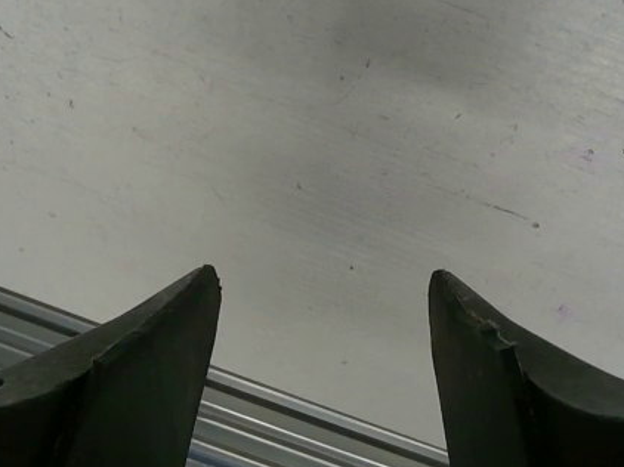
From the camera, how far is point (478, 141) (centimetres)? Somewhere near 19.5 centimetres.
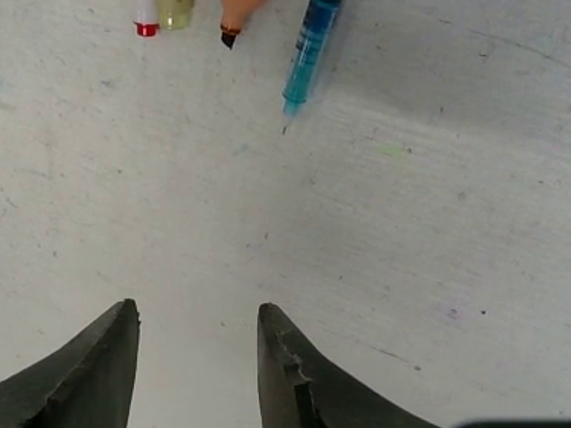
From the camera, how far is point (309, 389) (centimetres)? Somewhere near 9.1 centimetres.
